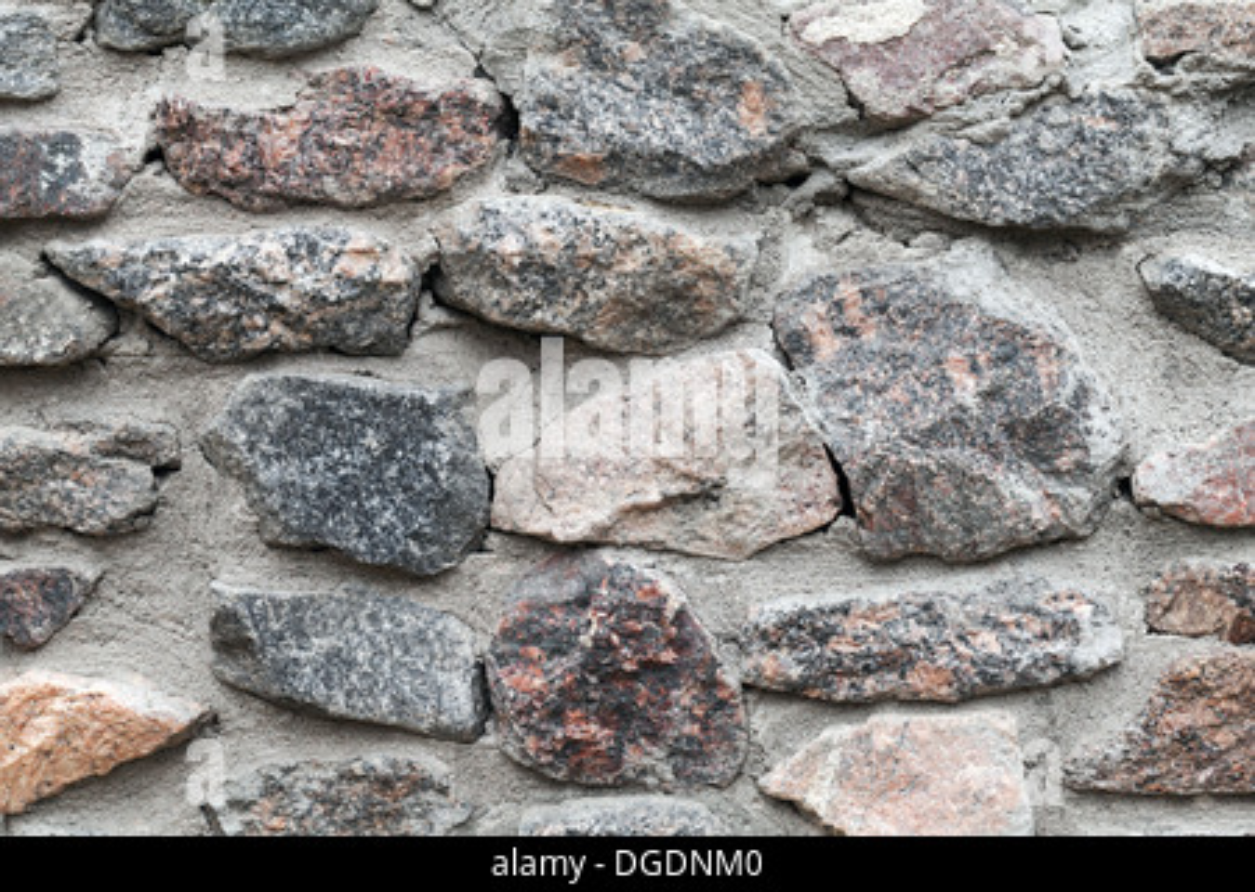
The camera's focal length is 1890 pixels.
real distance the reddish brown stone at [336, 143] to the weathered stone at [260, 291] (m): 0.16
range the point at [1058, 519] to the gray stone at [358, 469] (m): 0.68
the weathered stone at [260, 291] depth estimate (m): 1.82
the reddish brown stone at [336, 143] depth estimate (m): 1.83
